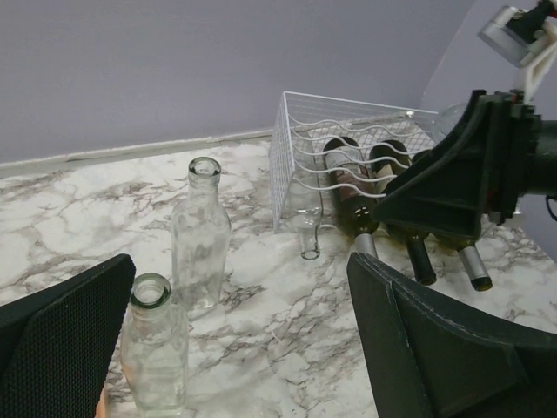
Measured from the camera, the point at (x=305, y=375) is 19.4 inches away.
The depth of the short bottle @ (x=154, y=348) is 11.1 inches.
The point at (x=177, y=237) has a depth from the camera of 15.3 inches.
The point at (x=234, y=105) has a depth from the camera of 29.6 inches.
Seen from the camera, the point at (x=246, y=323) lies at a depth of 20.6 inches.
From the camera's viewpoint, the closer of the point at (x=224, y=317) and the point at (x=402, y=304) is the point at (x=402, y=304).
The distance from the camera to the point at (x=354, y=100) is 34.8 inches.
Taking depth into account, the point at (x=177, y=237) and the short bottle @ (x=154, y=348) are 5.2 inches apart.
